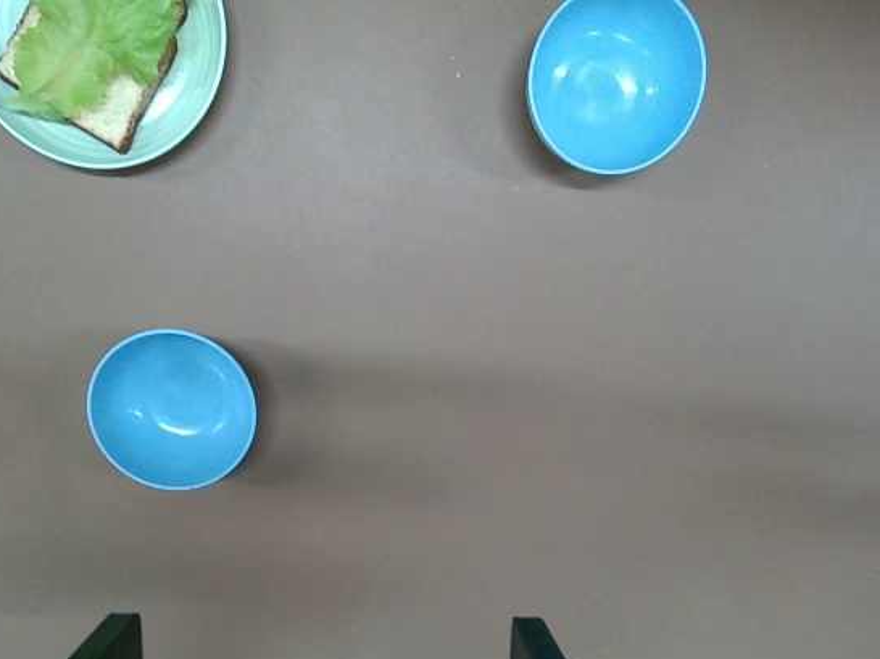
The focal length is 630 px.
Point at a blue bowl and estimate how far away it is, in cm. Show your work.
Pixel: (616, 65)
Edge pixels: (527, 87), (705, 87)
Apparent span = 705 - 527 = 178 px
Real span ~ 13.2 cm
Depth = focal length * real span / apparent span = 630 * 13.2 / 178 = 46.7 cm
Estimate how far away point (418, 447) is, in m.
0.575
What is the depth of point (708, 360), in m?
0.568
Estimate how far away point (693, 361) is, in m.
0.568
